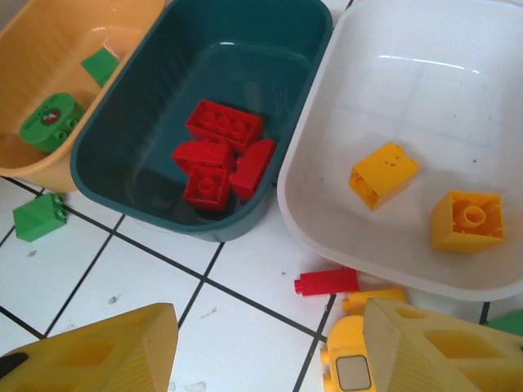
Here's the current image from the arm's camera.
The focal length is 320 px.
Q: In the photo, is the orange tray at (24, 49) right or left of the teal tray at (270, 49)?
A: left
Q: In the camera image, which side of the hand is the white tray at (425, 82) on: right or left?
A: right
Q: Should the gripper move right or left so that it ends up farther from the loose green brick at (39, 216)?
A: right
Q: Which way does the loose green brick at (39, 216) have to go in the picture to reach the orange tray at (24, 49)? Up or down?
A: up
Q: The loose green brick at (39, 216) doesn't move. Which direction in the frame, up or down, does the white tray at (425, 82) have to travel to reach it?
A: down
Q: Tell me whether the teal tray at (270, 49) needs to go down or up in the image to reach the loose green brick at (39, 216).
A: down
